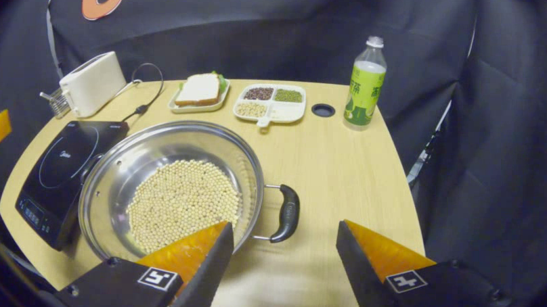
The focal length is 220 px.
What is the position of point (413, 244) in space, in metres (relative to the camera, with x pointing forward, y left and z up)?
(0.241, -0.197, -0.153)

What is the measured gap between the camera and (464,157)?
539mm

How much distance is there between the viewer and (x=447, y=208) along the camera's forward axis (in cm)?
60.3

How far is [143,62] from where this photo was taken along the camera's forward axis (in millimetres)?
673

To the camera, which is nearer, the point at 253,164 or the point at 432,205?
the point at 253,164

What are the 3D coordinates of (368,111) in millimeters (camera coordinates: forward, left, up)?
(393, -187, 94)

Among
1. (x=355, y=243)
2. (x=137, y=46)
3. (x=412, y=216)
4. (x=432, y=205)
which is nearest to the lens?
(x=355, y=243)

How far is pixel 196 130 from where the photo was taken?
329 mm

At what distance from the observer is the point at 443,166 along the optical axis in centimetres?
67.5

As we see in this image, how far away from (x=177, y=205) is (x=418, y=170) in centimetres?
106.5

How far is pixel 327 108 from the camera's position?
499mm

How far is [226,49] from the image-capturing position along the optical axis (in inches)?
25.53

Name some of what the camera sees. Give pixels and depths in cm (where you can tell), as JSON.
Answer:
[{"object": "green bottle", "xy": [364, 85], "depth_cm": 35.6}, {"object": "cooktop", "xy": [61, 171]}, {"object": "pot", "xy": [169, 191], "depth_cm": 30.6}]

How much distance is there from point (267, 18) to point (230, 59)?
206mm

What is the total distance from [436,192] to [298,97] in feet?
2.387

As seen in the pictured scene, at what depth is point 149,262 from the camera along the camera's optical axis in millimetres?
85

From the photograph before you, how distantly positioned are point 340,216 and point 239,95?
429 mm

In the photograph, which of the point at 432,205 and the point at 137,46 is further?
the point at 432,205
